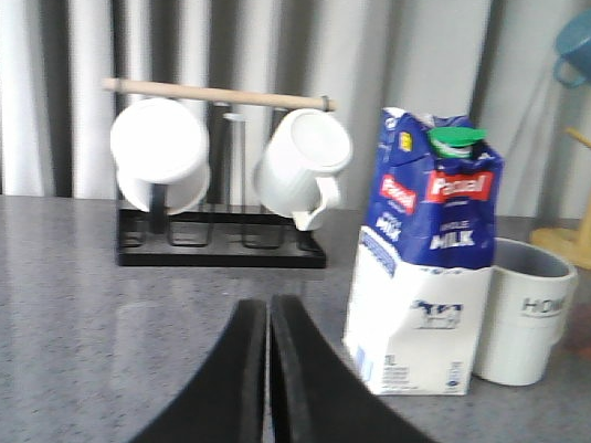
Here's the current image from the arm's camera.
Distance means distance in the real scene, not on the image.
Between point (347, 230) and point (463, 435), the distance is 15 inches.
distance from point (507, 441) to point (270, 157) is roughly 13 inches
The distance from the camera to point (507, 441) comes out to 15 inches.
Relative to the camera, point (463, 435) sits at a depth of 15 inches.
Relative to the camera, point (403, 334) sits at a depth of 15 inches.
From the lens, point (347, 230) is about 28 inches away.
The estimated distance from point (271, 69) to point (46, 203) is 13 inches.
